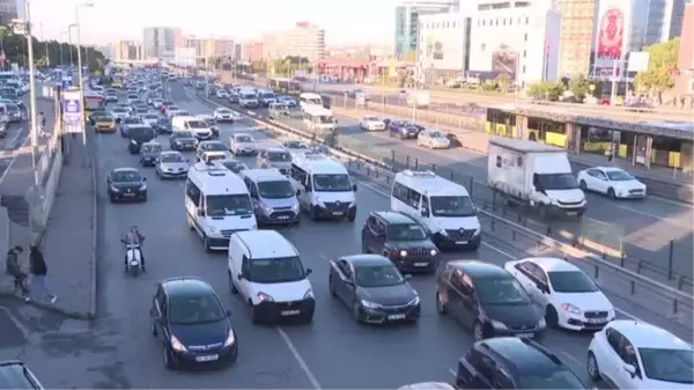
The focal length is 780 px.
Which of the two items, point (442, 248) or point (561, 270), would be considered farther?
point (442, 248)

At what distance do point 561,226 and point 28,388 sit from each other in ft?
73.1

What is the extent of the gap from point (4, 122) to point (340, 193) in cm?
3531

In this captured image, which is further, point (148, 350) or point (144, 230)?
point (144, 230)

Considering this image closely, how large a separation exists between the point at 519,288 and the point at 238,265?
22.1 feet

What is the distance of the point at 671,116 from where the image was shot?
56.0 meters

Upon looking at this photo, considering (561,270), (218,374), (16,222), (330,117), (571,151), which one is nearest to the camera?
(218,374)

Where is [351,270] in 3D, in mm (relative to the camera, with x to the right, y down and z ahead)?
(97, 1796, 18703)

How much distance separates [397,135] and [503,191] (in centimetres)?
3156

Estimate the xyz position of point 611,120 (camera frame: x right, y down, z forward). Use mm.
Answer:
(15834, -4435, 46906)

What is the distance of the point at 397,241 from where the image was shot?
73.9 ft

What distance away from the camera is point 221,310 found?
51.9 feet

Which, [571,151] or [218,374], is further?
[571,151]

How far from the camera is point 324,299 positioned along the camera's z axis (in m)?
20.1

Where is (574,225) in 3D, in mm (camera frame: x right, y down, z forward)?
(8668, 1147, 29859)

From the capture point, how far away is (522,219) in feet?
97.0

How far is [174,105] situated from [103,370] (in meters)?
64.8

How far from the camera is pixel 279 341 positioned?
55.4ft

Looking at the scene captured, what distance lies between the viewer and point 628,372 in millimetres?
13570

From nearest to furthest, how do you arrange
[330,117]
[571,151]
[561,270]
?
[561,270] < [571,151] < [330,117]

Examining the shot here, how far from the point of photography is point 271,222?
28109 millimetres

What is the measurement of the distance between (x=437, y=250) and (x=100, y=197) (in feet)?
58.1

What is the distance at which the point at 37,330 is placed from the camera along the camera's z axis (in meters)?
17.2
